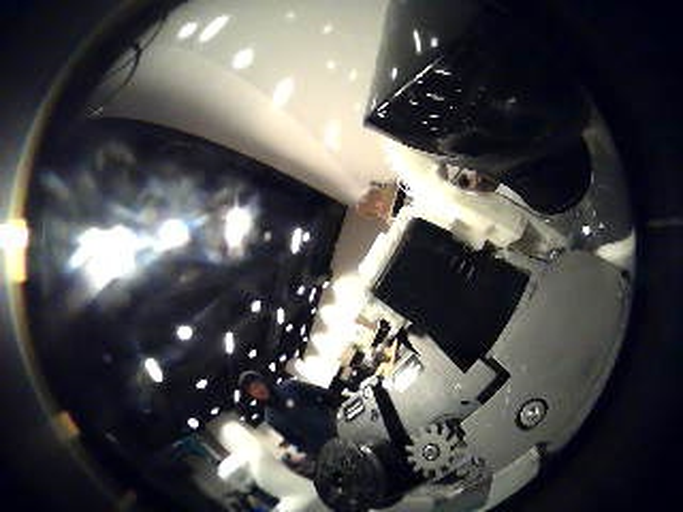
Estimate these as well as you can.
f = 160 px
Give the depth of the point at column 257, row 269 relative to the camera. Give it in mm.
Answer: 3758 mm
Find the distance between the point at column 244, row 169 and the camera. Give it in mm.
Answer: 2643 mm
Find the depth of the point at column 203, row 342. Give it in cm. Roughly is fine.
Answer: 274 cm
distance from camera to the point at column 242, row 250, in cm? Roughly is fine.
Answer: 322 cm
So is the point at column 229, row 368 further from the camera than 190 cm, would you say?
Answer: yes
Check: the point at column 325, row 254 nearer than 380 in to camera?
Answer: yes
